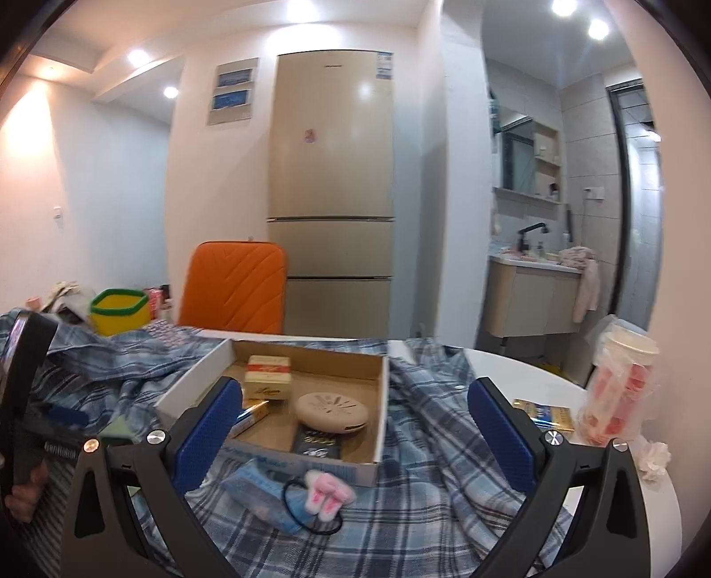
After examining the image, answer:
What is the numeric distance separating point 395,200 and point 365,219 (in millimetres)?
598

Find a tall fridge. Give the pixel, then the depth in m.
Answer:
(331, 187), 1.041 m

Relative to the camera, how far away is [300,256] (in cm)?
110.4

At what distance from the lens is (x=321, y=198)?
3.445 feet

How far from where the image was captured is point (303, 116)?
0.96 metres

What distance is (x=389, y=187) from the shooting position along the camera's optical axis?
104.9 centimetres

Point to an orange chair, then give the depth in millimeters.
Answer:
(235, 287), 595 millimeters

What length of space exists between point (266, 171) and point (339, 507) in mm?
1657

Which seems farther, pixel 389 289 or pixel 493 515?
pixel 389 289

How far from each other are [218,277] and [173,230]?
1334 millimetres

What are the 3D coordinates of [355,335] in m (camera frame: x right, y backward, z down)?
(0.002, -1.193, 0.203)

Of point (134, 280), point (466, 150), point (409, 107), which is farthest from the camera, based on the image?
point (134, 280)

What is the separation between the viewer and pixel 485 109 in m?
1.02

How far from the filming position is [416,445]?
0.821 ft

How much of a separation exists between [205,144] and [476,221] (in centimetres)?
167.9

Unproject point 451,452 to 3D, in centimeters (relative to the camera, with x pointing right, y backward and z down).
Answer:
(9.4, -21.9, 15.8)

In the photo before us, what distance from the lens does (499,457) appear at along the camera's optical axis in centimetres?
7.0

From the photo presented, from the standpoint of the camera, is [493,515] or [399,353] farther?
[399,353]

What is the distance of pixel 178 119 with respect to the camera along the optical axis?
133.3 cm
